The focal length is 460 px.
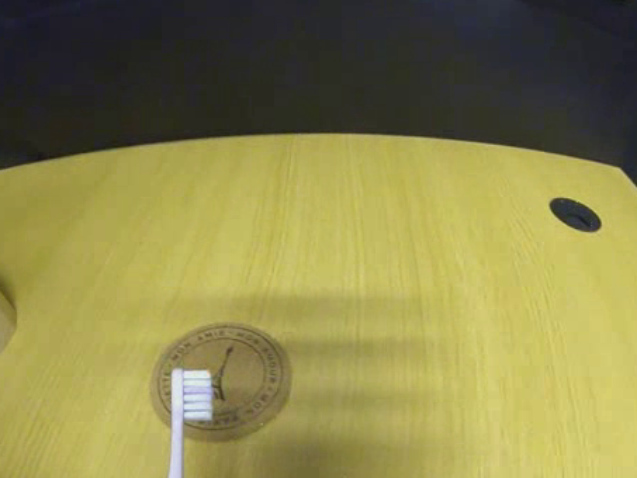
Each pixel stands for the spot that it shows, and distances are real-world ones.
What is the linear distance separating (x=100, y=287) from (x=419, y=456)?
296 millimetres

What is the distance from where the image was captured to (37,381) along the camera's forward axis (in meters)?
0.272

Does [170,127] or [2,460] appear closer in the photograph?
[2,460]

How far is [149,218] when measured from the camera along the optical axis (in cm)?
42.9

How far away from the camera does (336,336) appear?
1.010ft

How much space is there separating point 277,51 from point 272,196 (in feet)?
0.566

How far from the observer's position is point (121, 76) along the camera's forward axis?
43.1 centimetres

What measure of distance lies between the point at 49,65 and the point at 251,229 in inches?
11.80

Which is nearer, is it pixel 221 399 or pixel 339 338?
pixel 221 399

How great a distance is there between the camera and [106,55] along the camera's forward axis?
1.327ft

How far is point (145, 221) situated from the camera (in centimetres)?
42.6

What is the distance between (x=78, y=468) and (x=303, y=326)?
0.190 meters

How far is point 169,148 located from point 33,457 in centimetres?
43.0

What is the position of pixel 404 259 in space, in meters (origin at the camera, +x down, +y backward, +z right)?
(0.016, -0.371, 0.071)

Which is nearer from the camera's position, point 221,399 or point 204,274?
point 221,399

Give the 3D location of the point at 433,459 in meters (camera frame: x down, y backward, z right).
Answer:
(0.135, -0.232, 0.077)

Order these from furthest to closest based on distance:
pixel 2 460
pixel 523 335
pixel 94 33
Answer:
pixel 94 33, pixel 523 335, pixel 2 460

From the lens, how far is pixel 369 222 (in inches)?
16.24

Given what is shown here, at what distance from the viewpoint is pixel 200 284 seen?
0.353 m

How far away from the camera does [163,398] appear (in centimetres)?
26.3

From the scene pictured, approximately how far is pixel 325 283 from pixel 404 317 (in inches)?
2.69

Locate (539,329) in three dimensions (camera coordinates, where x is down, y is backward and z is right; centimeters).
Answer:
(6.1, -31.0, 17.2)

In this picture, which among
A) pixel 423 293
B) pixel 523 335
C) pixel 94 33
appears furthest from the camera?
pixel 94 33
